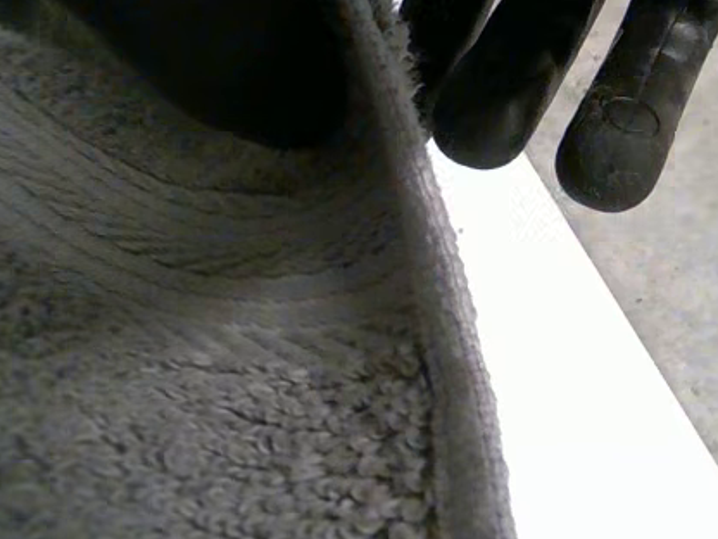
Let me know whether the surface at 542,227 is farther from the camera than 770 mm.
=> No.
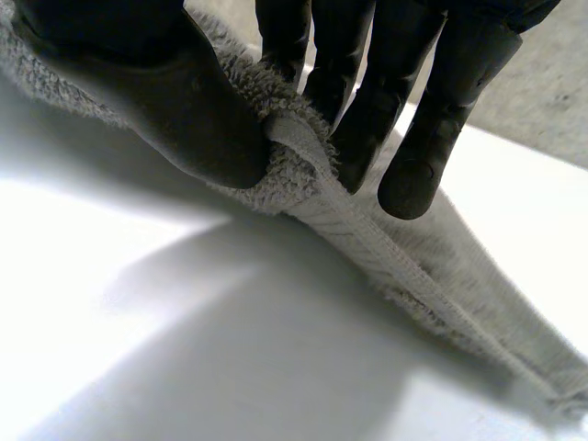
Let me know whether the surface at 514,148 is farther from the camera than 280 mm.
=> Yes.
